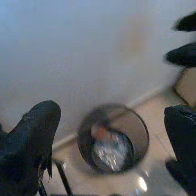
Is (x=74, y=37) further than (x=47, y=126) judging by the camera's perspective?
Yes

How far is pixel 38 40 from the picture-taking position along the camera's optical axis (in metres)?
0.31

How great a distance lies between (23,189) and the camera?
0.07 m

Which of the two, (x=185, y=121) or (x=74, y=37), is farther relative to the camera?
(x=74, y=37)

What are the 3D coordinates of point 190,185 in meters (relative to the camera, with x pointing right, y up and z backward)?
(0.040, -0.038, -0.072)

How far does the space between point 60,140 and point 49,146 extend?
72.4cm

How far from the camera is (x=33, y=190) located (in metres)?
0.07

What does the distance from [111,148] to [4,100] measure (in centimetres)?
54.9

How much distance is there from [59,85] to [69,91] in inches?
2.15

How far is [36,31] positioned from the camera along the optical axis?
28.9 cm

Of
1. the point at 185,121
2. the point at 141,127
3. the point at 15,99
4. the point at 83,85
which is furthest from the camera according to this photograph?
the point at 141,127

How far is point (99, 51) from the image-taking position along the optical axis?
0.42 m

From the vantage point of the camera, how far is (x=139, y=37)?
17.93 inches

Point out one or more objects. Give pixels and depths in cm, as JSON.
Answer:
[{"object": "bin", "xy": [142, 134], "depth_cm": 65.1}]

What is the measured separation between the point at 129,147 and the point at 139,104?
0.785 feet

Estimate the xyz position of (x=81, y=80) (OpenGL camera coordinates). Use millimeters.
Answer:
(-49, 49, -479)

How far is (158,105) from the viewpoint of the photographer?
0.89 metres

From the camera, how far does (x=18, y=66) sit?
1.076 ft
